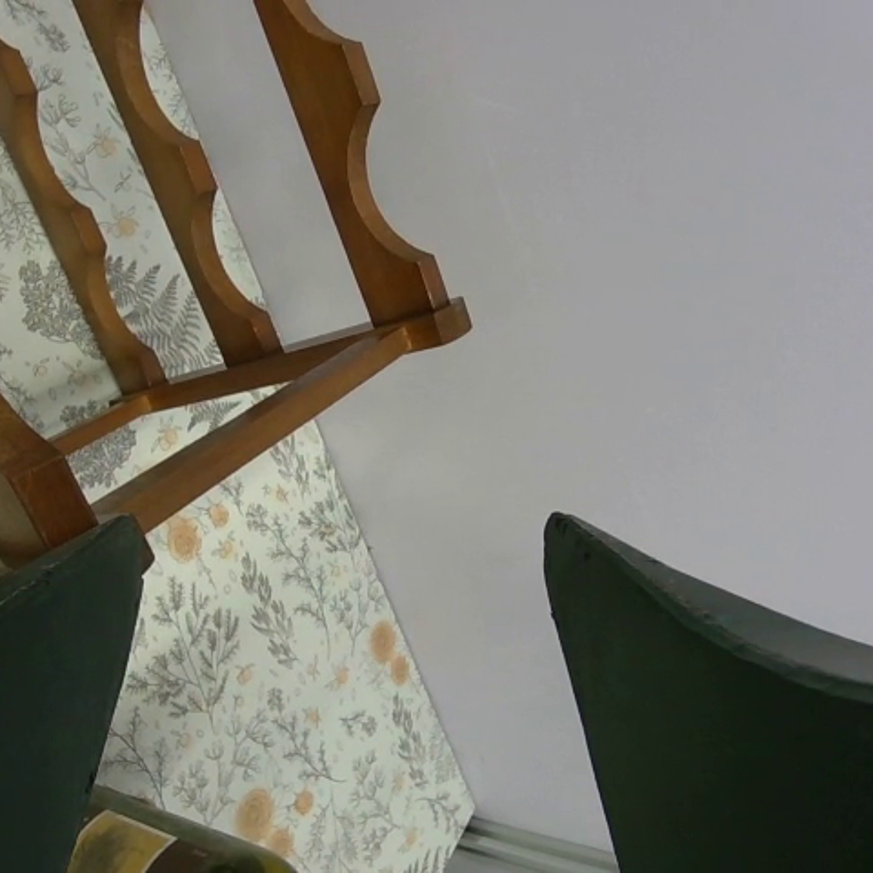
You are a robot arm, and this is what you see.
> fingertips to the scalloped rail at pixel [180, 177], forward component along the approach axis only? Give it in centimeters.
roughly 27cm
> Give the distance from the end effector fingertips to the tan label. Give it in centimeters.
roughly 27cm
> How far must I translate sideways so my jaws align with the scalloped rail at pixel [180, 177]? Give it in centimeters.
left: 9cm
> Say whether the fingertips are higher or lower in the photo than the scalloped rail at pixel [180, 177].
lower
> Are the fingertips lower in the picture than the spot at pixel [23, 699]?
no
